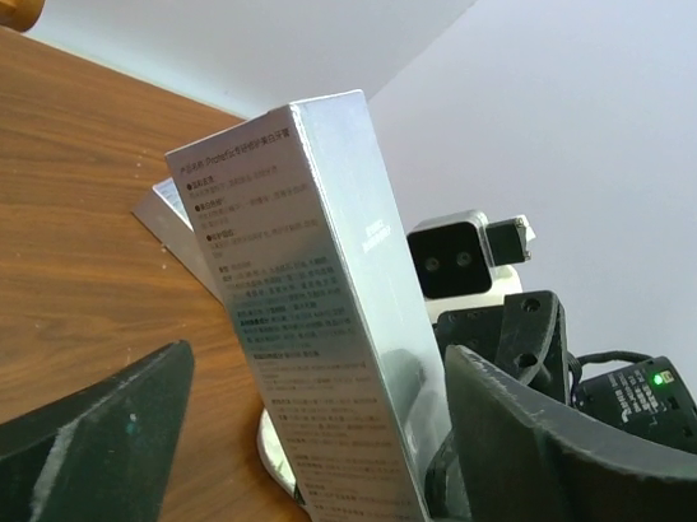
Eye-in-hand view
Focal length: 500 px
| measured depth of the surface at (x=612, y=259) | 72.3 centimeters |
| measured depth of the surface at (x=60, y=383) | 32.2 centimeters |
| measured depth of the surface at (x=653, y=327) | 69.4 centimeters |
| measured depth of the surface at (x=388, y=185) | 14.5 centimeters |
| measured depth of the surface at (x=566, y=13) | 76.5 centimeters |
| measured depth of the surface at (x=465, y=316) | 24.5 centimeters |
